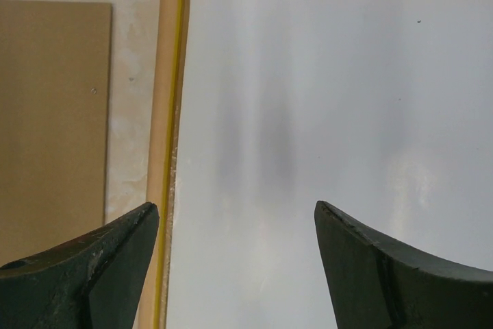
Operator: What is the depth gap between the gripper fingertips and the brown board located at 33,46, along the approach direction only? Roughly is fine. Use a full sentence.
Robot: Projected onto the approach axis, the distance from the fingertips to the brown board located at 33,46 comes to 18 cm.
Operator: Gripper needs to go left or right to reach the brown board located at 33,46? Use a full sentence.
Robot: The lateral correction needed for the brown board located at 33,46 is to the left.
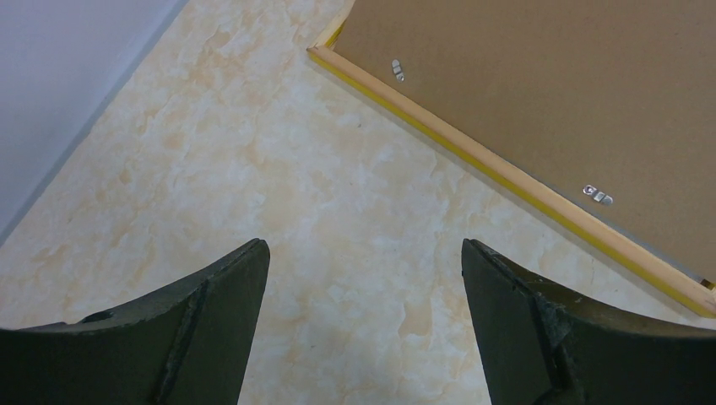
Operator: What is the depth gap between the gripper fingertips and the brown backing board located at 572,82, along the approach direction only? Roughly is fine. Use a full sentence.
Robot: Projected onto the approach axis, the distance from the fingertips to the brown backing board located at 572,82 comes to 19 cm.
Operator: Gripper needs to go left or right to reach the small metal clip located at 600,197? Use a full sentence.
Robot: The lateral correction needed for the small metal clip located at 600,197 is to the right.
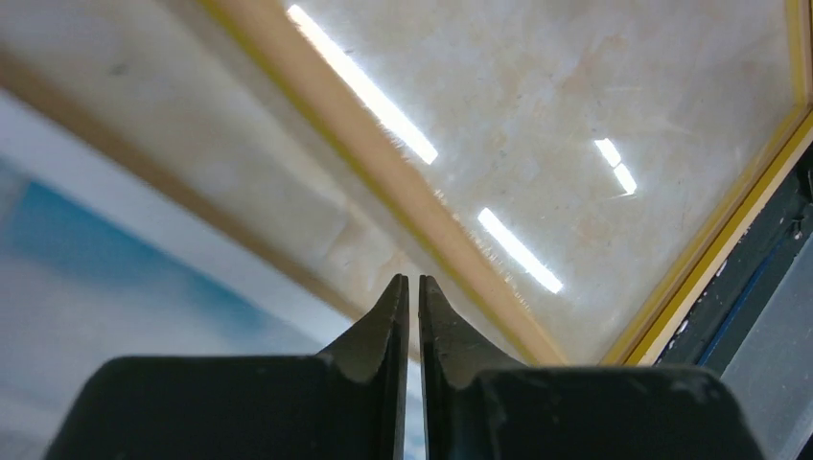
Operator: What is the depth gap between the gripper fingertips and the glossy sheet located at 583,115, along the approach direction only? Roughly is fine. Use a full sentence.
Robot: Projected onto the approach axis, the distance from the fingertips to the glossy sheet located at 583,115 comes to 11 cm.
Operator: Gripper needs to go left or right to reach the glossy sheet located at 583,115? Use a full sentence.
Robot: The lateral correction needed for the glossy sheet located at 583,115 is to the right.
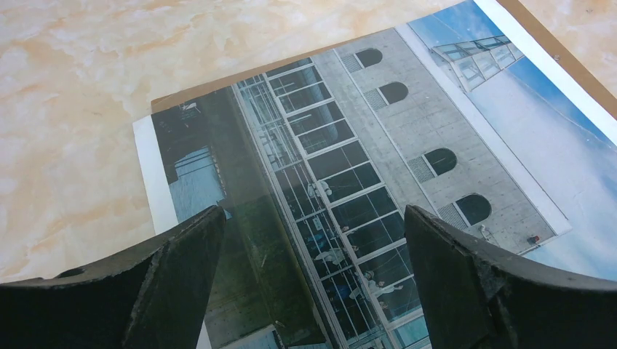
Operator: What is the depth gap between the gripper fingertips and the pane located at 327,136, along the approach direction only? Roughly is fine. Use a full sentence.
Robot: Projected onto the approach axis, the distance from the fingertips to the pane located at 327,136 comes to 7 cm.
